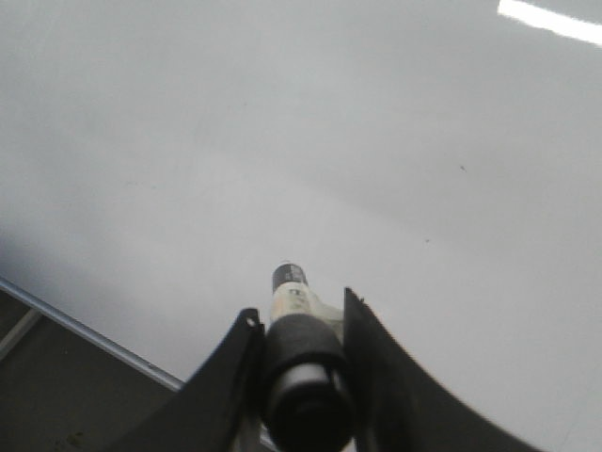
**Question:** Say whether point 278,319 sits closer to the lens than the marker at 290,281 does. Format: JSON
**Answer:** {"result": true}

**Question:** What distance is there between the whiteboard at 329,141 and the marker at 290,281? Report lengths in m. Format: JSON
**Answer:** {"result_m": 0.186}

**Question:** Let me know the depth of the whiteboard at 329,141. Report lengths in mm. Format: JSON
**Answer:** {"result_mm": 339}

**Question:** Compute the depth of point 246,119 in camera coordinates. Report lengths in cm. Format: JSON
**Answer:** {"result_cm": 36.0}

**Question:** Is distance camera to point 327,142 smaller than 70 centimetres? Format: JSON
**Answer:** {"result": true}

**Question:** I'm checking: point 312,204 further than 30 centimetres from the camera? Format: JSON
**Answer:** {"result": true}

